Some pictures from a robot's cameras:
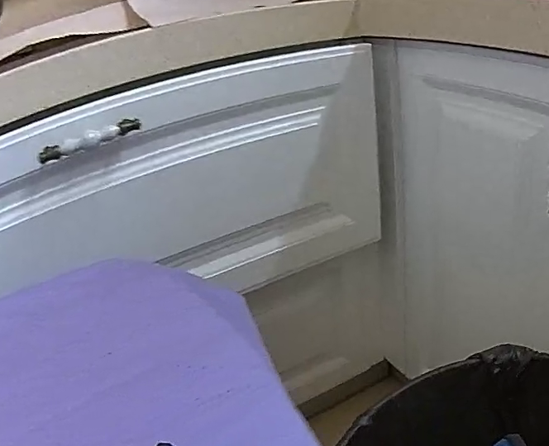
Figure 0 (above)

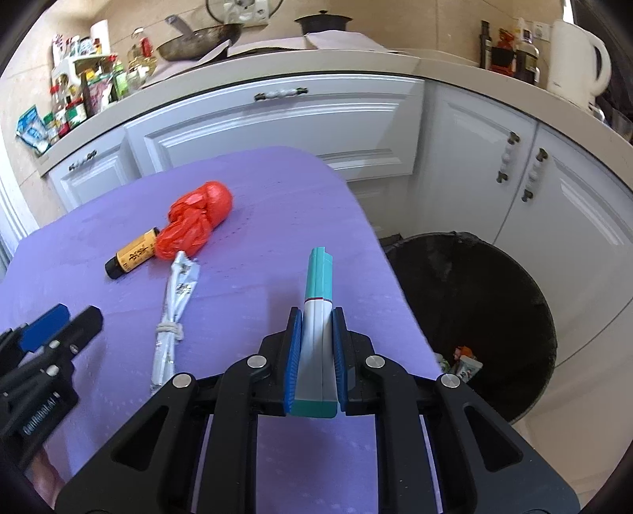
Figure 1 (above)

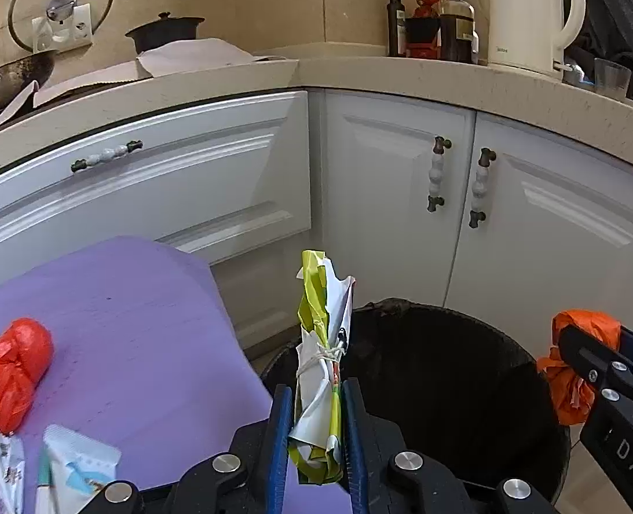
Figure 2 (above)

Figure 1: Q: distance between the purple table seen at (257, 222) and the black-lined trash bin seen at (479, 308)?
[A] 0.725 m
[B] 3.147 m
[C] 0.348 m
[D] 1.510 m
C
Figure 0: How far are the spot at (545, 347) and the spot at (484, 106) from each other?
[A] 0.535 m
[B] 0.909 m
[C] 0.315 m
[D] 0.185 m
C
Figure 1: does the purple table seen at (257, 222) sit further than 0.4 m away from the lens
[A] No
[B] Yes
A
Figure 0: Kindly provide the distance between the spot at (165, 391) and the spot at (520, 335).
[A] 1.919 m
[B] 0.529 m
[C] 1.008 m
B
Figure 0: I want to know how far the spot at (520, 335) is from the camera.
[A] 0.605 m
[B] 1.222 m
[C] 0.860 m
A
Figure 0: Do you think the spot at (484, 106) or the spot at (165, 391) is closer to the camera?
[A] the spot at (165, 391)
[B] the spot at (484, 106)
A
